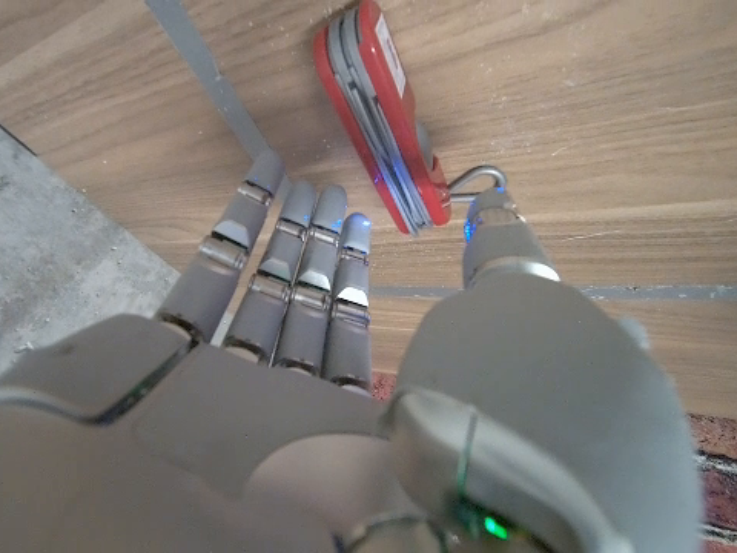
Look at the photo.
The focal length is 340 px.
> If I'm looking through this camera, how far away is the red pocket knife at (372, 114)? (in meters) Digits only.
0.157
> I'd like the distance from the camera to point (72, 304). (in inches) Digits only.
11.7
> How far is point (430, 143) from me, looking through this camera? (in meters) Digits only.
0.191
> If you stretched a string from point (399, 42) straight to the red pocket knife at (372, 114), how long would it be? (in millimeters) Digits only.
33
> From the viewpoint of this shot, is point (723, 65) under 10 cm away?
No
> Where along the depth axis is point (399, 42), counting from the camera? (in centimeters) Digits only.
16.0
